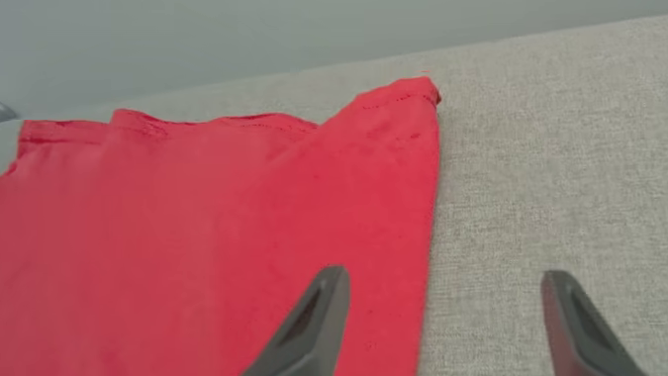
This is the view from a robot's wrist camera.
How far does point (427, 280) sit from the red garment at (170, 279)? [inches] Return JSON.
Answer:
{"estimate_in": 5.2}
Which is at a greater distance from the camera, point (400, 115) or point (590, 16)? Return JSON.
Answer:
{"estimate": "point (590, 16)"}
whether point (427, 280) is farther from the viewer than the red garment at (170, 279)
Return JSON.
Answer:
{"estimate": false}
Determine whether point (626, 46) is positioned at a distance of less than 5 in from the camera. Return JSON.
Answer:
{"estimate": false}
